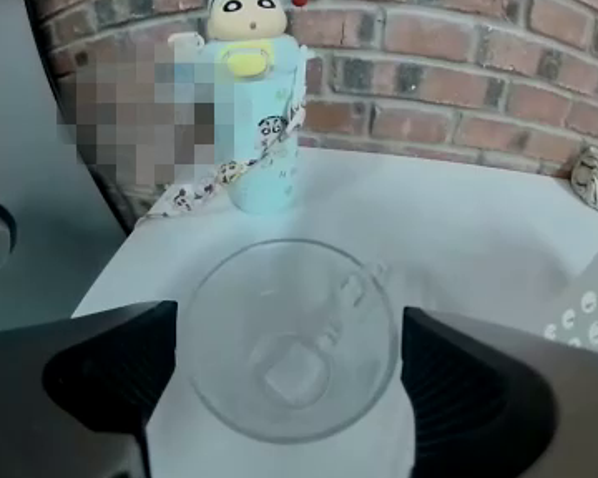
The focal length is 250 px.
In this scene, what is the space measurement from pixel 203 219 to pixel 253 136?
0.12m

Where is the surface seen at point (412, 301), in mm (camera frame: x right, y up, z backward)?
(94, -54, -203)

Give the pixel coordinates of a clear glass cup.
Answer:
[288, 341]

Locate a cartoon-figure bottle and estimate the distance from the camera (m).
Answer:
(249,98), 0.162 m

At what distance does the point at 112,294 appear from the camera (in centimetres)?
20.2

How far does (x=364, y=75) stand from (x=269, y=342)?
31.0cm

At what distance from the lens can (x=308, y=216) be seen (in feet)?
0.87

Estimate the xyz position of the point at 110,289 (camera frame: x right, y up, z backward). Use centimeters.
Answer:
(-17.6, -5.5, -20.5)

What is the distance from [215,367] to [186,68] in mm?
237

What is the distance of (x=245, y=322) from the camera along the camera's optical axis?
0.637 feet

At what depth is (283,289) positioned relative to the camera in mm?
213

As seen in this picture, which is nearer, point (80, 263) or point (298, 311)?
point (298, 311)

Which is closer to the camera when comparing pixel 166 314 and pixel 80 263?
pixel 166 314

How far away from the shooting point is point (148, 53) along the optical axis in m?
0.27

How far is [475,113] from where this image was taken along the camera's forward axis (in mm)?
274

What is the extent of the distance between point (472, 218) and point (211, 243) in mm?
289

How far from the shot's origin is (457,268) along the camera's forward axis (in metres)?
0.22

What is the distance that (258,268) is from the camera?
22.6 cm

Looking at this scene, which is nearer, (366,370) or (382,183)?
(366,370)
